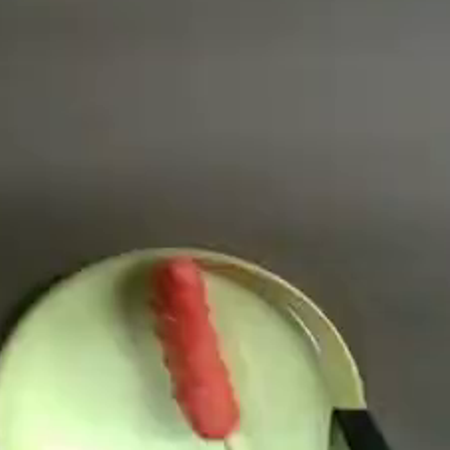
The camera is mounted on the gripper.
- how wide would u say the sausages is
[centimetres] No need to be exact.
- 3 cm
